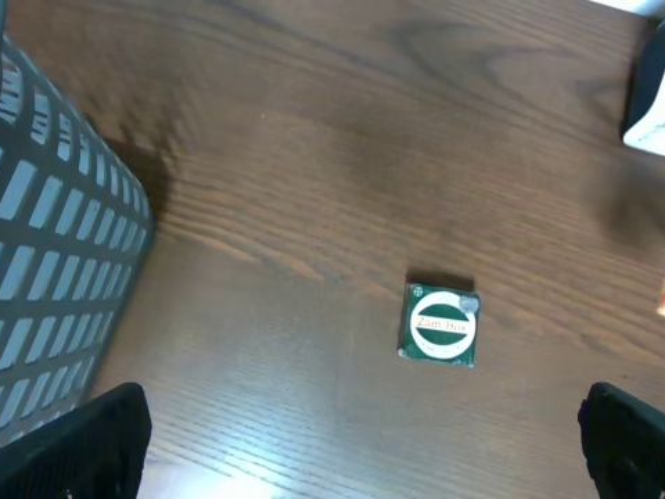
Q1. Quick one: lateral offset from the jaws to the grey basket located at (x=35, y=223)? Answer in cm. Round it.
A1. Left by 15 centimeters.

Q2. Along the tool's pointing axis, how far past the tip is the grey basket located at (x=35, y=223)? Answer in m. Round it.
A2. 0.12 meters.

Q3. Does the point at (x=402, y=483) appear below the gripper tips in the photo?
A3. Yes.

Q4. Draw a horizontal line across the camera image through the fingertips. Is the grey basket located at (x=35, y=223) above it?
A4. Yes.

